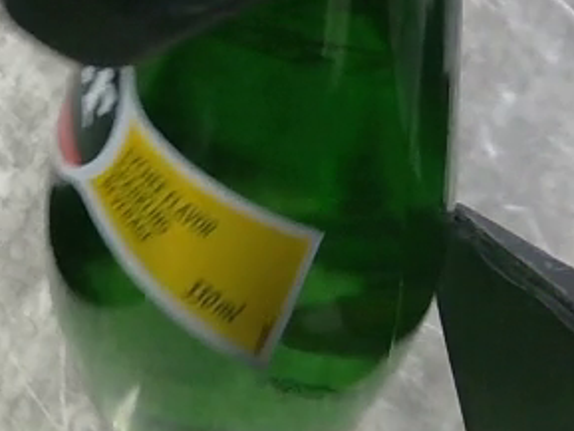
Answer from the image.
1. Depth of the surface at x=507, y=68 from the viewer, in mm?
388
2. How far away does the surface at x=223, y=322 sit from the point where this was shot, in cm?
9.9
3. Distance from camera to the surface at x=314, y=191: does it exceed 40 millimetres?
Yes
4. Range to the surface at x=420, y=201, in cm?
10.3
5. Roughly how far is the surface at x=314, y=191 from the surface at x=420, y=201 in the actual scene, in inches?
0.8
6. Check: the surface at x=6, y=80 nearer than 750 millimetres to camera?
Yes
